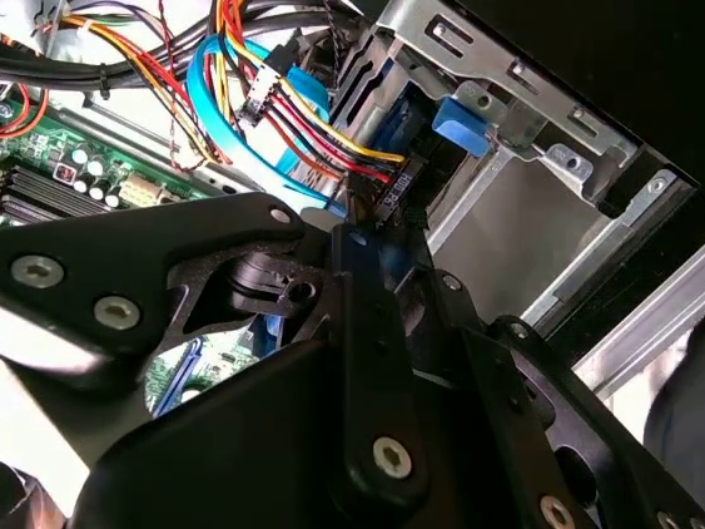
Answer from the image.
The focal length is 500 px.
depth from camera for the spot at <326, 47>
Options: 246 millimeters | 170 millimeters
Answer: 246 millimeters
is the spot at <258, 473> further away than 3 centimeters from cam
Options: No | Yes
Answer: Yes
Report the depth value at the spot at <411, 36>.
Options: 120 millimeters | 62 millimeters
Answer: 120 millimeters
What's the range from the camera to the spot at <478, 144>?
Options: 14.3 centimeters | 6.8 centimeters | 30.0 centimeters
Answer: 14.3 centimeters
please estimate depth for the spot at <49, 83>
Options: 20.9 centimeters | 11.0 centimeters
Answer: 20.9 centimeters
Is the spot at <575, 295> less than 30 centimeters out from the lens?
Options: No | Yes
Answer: Yes
